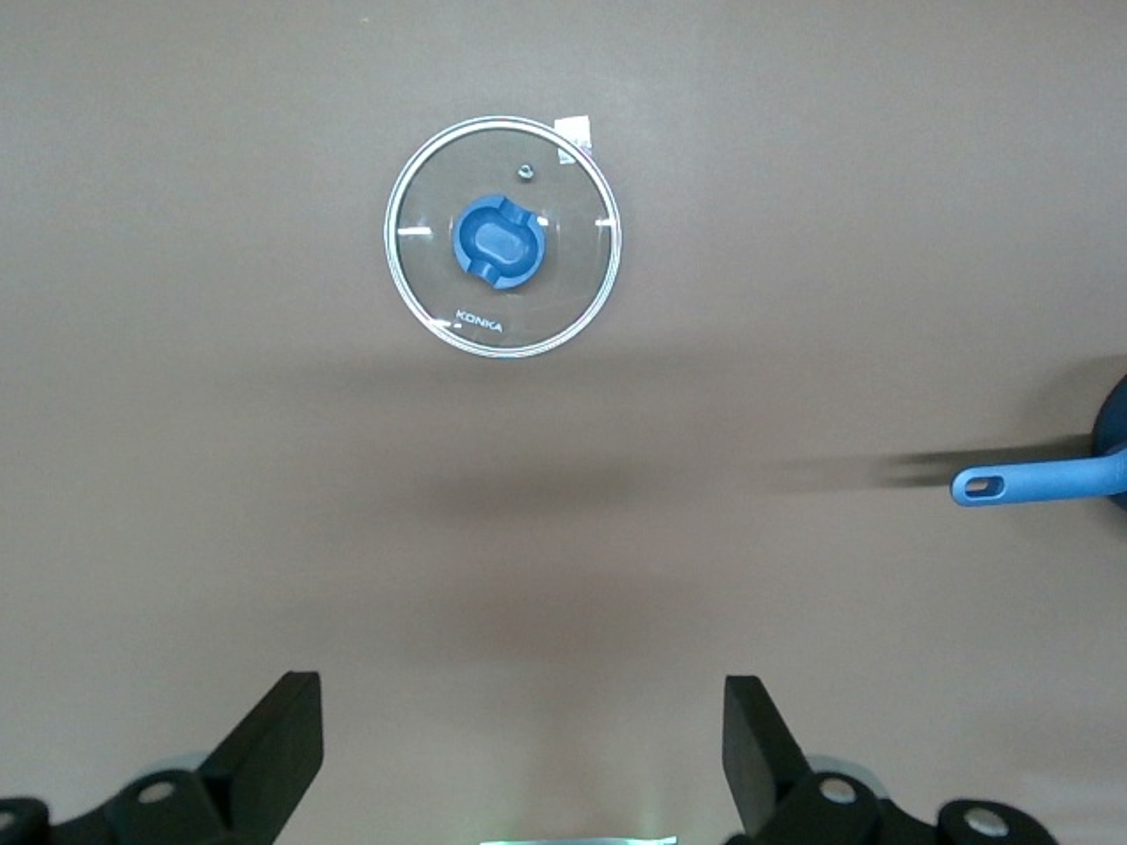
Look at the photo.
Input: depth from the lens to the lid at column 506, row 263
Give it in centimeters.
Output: 45.3 centimeters
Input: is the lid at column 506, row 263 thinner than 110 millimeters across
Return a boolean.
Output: False
